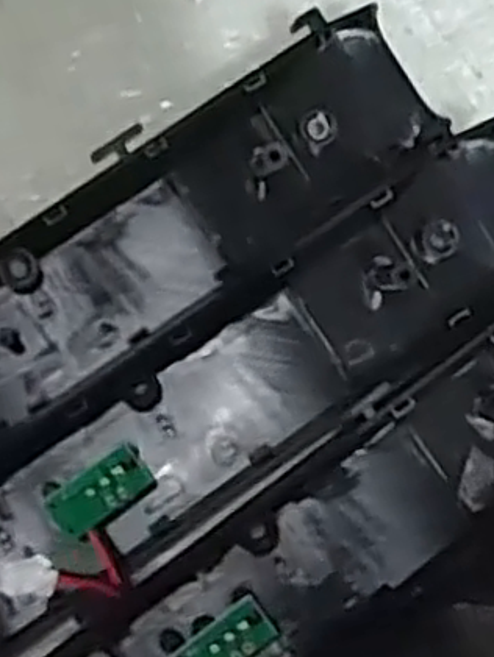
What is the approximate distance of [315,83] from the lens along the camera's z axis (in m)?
0.335

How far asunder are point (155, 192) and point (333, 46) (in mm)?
75

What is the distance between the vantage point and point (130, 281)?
12.96 inches

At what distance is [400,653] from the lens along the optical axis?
0.313 metres

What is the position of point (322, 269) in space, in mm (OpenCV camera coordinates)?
(24, -19, 330)

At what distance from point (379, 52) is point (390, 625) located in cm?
18.2

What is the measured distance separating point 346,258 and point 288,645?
0.122m

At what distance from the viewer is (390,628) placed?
0.314 meters

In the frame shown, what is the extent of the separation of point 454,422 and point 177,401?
87mm

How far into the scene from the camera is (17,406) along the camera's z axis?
318 mm

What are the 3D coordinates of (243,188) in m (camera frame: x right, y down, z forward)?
(-0.001, -0.046, 0.335)

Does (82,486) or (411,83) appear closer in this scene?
(82,486)

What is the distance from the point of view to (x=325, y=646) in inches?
12.24

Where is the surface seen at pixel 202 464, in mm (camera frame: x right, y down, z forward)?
(-14, 42, 319)

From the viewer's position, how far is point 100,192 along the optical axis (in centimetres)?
33.2

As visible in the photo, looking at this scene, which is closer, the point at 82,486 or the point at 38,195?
the point at 82,486

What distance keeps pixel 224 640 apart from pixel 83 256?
12.6cm

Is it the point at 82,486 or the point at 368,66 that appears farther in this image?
the point at 368,66

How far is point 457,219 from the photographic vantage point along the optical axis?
32.9 centimetres

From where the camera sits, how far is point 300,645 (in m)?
0.310

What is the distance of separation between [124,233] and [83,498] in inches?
3.44
